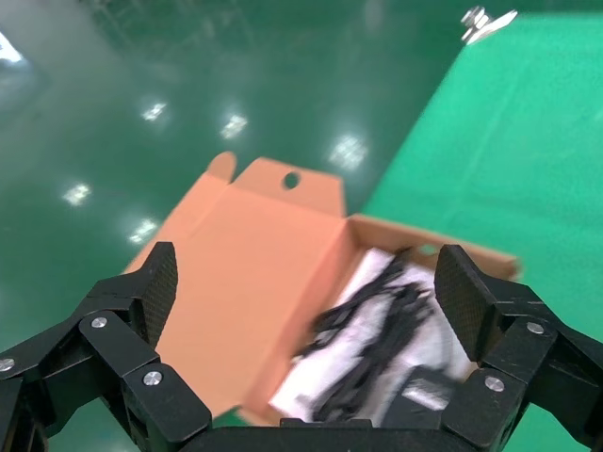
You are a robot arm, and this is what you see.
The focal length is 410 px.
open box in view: Yes.
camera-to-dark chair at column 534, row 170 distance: Not visible.
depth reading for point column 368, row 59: 68.9 cm.
